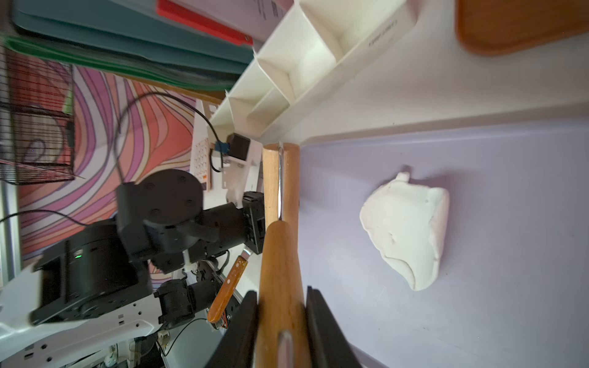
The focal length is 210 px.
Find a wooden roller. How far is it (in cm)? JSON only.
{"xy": [281, 303], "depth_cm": 7.6}
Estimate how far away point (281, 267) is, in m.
0.09
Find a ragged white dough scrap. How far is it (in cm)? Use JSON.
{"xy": [403, 212], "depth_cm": 23.7}
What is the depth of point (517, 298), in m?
0.18
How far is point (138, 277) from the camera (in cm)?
21.2
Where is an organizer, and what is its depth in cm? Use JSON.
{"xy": [330, 36], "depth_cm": 25.7}
